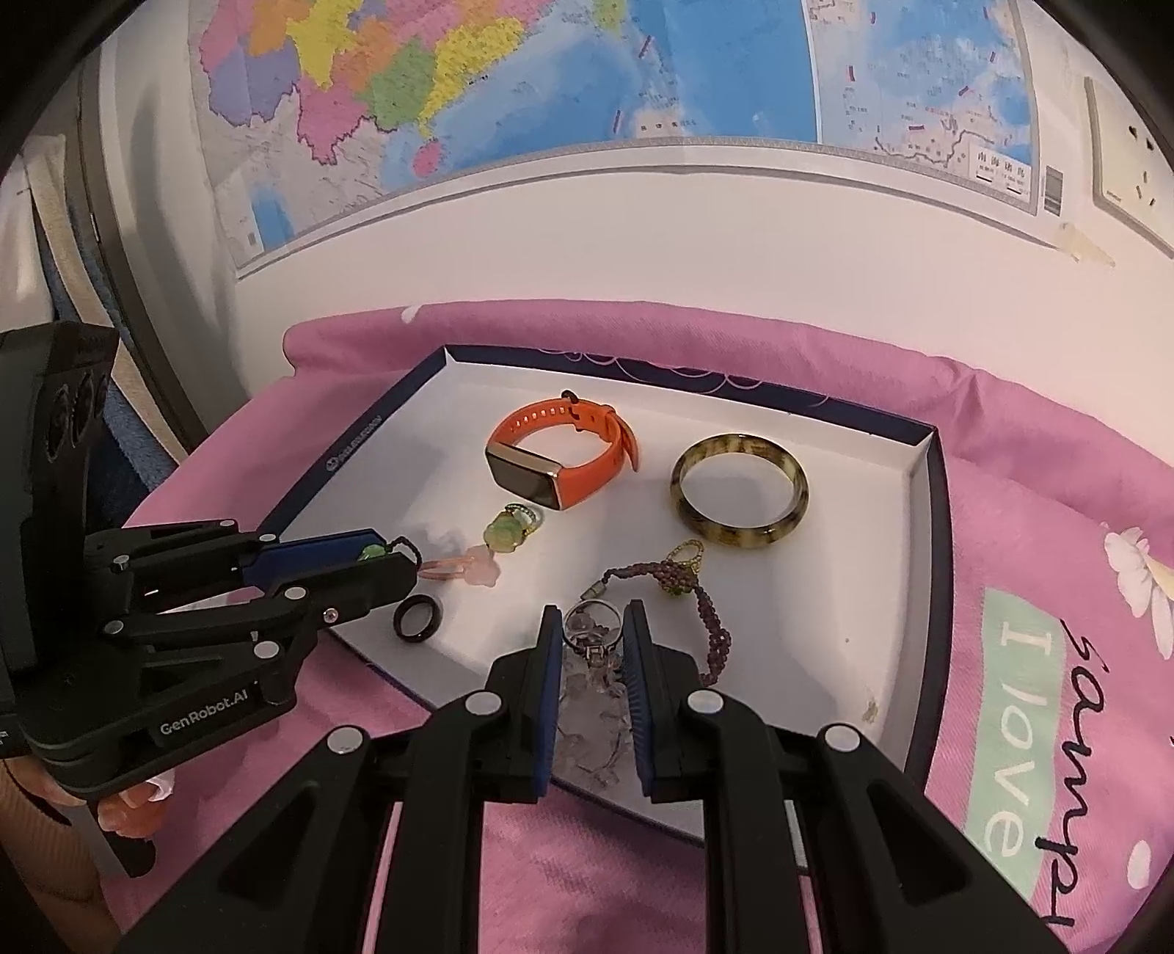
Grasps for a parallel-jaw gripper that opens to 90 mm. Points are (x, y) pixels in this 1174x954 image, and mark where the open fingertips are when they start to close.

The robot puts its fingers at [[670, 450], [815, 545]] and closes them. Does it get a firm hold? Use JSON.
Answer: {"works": true}

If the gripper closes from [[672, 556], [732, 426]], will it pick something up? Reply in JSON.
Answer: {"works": false, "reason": "blocked"}

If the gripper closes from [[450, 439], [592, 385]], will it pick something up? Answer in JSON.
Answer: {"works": false, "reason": "misses"}

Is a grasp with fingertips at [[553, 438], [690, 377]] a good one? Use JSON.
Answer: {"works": false, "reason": "blocked"}

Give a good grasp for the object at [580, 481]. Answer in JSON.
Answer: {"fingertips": [[473, 479], [646, 429]]}

